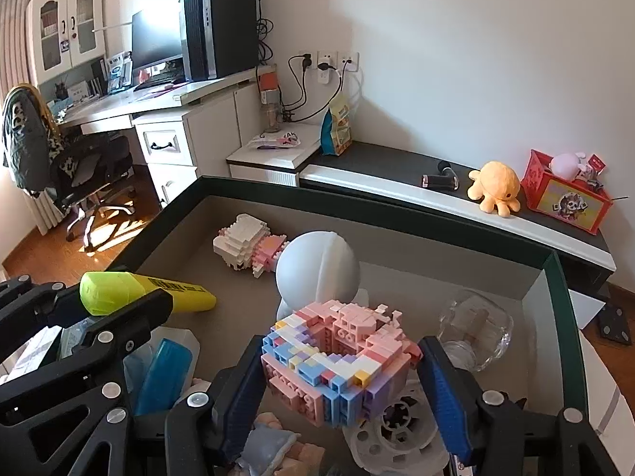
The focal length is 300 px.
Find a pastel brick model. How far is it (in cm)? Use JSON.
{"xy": [335, 360], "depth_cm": 9.1}
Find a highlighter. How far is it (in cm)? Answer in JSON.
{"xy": [106, 291], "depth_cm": 10.4}
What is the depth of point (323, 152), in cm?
105.0
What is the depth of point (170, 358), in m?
0.117
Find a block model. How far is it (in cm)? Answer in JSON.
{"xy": [247, 243], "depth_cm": 20.2}
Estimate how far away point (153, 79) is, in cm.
104.4
